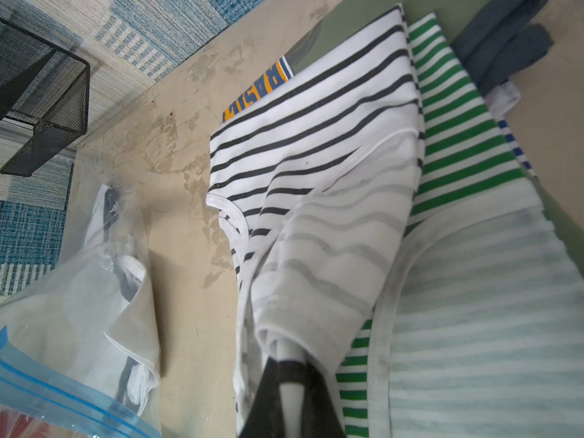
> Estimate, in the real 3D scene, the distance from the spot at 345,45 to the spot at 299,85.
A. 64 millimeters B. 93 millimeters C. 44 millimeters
C
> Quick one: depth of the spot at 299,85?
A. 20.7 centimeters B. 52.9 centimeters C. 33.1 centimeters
A
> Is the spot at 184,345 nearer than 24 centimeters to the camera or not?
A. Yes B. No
B
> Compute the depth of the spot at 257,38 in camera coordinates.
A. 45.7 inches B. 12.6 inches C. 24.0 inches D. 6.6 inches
B
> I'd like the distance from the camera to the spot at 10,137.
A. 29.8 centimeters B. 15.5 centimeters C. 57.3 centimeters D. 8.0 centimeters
C
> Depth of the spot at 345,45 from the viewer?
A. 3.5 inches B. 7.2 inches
B
